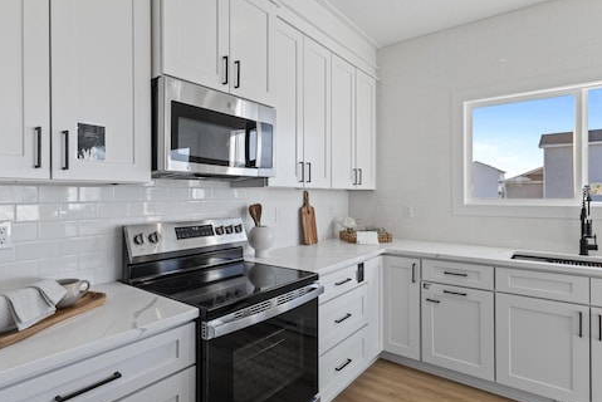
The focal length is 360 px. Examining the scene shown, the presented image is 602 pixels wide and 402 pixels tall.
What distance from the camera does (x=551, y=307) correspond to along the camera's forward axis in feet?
7.59

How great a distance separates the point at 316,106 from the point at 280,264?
1214 mm

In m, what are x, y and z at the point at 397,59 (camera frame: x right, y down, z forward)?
(0.90, -1.33, 3.45)

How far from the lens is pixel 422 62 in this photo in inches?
131

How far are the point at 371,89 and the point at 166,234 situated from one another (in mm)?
2426

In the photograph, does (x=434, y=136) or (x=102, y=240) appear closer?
(x=102, y=240)

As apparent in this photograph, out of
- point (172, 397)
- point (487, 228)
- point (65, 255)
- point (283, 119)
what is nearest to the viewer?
point (172, 397)

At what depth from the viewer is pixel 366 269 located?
2.62 metres

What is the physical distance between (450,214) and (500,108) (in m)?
0.96

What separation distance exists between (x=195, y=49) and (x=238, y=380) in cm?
146

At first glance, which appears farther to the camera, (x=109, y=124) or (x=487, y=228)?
(x=487, y=228)

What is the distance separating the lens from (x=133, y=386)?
114 centimetres

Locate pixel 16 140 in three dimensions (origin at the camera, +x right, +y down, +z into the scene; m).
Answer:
(-0.93, -0.20, 1.13)

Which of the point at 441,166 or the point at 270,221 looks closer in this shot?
the point at 270,221

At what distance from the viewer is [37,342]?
3.27ft

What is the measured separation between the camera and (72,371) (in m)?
0.98

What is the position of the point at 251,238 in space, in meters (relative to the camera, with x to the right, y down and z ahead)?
(-0.32, 0.24, 2.35)

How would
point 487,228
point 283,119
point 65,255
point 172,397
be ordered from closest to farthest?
1. point 172,397
2. point 65,255
3. point 283,119
4. point 487,228

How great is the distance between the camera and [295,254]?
2.54m

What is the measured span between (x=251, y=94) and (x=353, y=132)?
4.57ft

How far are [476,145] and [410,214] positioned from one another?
80 cm

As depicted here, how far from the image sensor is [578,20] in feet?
8.84

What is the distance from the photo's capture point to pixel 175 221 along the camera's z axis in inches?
76.0
